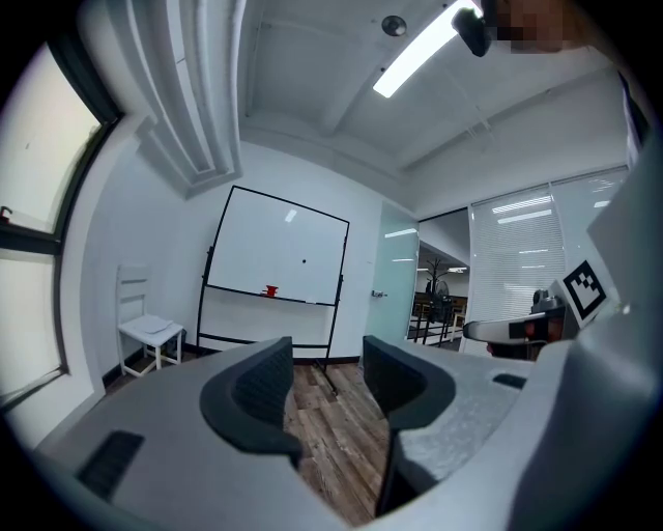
**Quick one: depth of pixel x=329, y=147?**
Approx. 212 cm.

**Tell me how far into the scene pixel x=379, y=233 sits, measured from the camera.**
Approx. 217 cm.

**How much more distant from the viewpoint is pixel x=382, y=264 than pixel x=327, y=282?**
Approx. 62 cm.

**I'm trying to tell which is farther from the camera, pixel x=365, y=117 or pixel x=300, y=220.**
Pixel x=365, y=117.

**Where along the depth axis is pixel x=415, y=288, counting from the camera?**
Approx. 254 cm.

